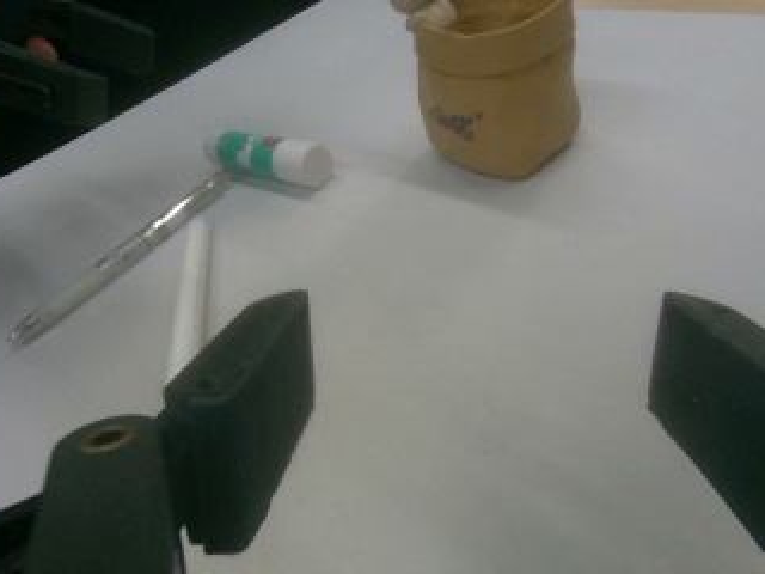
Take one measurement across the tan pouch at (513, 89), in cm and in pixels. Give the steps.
Real size ~ 7.8 cm
Opposite edges: (419, 89), (574, 89)
Size in pixels = 574 - 419 = 155 px
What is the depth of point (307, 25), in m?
0.542
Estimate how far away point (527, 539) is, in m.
0.151
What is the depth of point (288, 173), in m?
0.305
